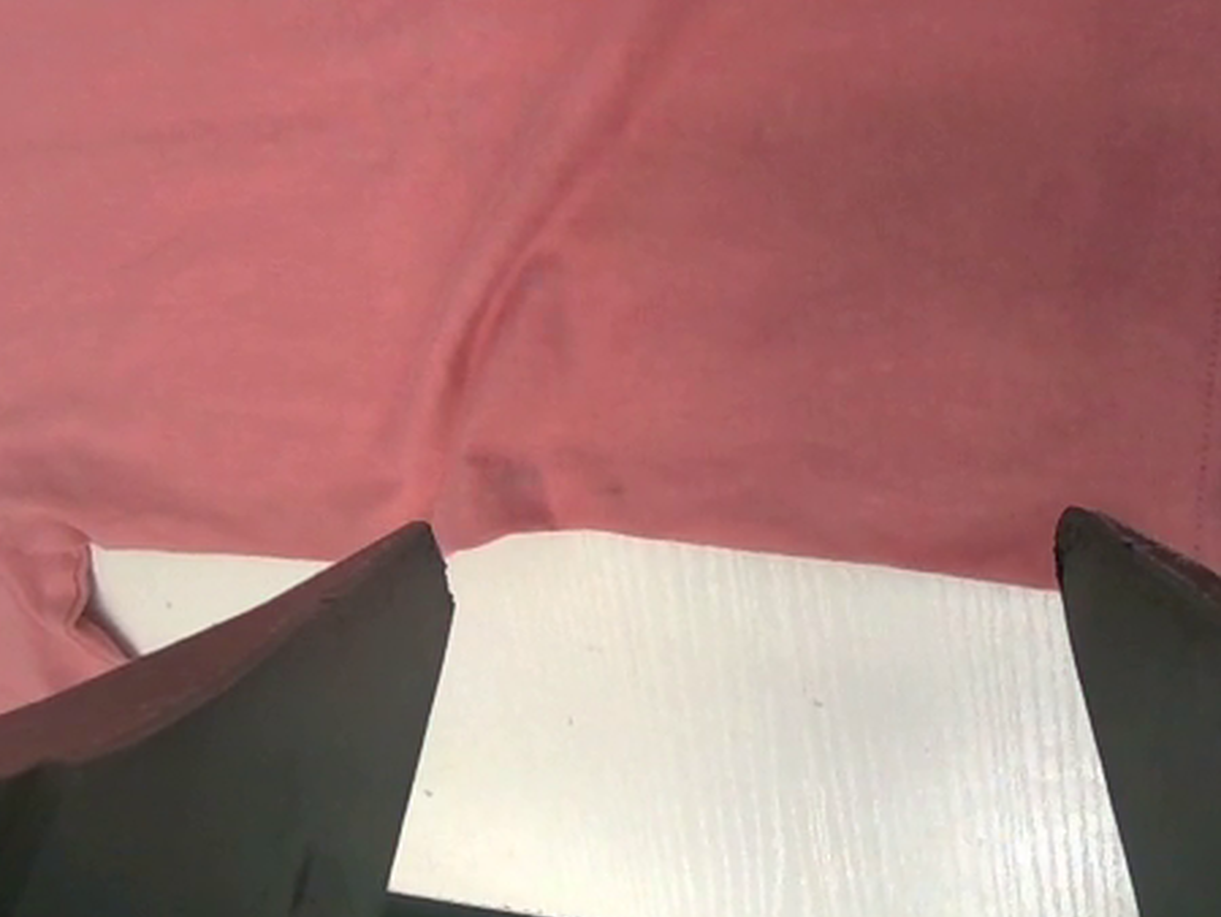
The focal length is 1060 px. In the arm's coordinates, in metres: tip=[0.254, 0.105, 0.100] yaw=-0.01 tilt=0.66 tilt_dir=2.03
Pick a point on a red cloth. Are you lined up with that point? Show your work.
Red cloth: pixel (793, 153)
Going straight down, the gripper lands at: (897, 372)
Gap right in the picture ≈ -0.024 m
Gap up in the picture ≈ 0.047 m
Picture right, in the arm's axes = (cos(yaw), sin(yaw)) = (cos(-0.01), sin(-0.01)) = (1.000, -0.010)
Picture up, in the arm's axes = (-sin(yaw), cos(yaw)) = (0.010, 1.000)
Move = gap right * picture right + gap up * picture up = -0.024 * (1.000, -0.010) + 0.047 * (0.010, 1.000) = (-0.024, 0.047) m
Target = tip + move = (0.254, 0.105) + (-0.024, 0.047) = (0.230, 0.152) m
Length of the move = sqrt((-0.024)^2 + 0.047^2) = 0.053 m
Lined up (within 0.02 m)? 0.053 >= 0.02, so no
